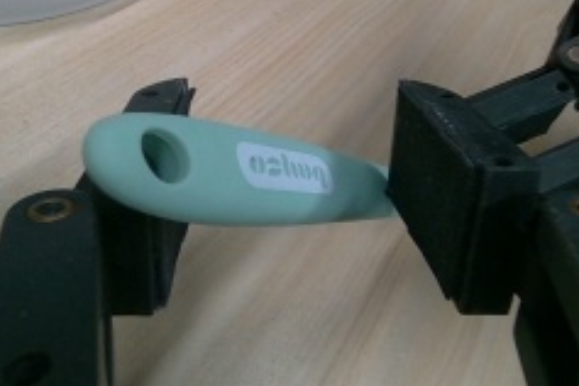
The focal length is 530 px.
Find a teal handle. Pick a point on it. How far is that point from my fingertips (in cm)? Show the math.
Where the fingertips would meet: at (306, 134), depth ≈ 11.2 cm
Teal handle: at (196, 169), depth ≈ 7.7 cm
Forward = object depth − fingertip depth = 7.7 − 11.2 = -3.5 cm
Right of the fingertips ≈ -1.9 cm
Down from the fingertips ≈ 0.5 cm
Total distance = √(forward² + right² + down²) = √((-3.5)² + (-1.9)² + 0.5²) = 4.0 cm
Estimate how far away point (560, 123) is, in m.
0.258
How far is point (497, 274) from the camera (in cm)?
8.2
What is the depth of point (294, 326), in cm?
13.7
